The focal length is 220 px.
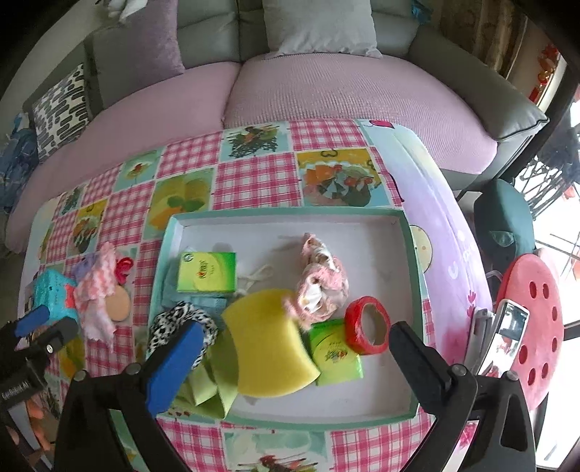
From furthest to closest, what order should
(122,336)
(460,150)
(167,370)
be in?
(460,150), (122,336), (167,370)

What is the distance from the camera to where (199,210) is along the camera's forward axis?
0.29 meters

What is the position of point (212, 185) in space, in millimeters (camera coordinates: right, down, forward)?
(-121, -105, 305)

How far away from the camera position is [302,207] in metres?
0.24

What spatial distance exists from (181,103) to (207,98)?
7.5cm

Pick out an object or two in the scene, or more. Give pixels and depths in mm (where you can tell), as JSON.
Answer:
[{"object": "folded lime-green cloth", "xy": [210, 385], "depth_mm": 179}, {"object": "curved lilac sofa", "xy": [326, 94], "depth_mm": 397}, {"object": "red tape roll", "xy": [365, 326]}, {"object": "red perforated plastic stool", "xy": [533, 319]}, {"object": "green tissue packet", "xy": [207, 272], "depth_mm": 215}, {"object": "shallow teal-rimmed white cardboard tray", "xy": [290, 214], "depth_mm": 252}]

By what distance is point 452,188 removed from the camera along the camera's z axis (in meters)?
0.60

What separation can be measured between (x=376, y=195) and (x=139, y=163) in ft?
1.44

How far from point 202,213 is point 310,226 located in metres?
0.13

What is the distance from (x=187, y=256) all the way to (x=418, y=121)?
0.54 meters

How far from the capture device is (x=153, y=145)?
0.38 meters

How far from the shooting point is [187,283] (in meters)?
0.21

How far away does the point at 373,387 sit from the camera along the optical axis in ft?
0.63

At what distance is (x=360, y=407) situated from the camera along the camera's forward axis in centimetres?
18.6

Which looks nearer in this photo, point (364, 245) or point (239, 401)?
point (239, 401)

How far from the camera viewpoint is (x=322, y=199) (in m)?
0.28

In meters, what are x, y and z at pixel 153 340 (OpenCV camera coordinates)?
(-0.150, 0.089, 0.191)

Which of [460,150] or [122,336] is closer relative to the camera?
[122,336]
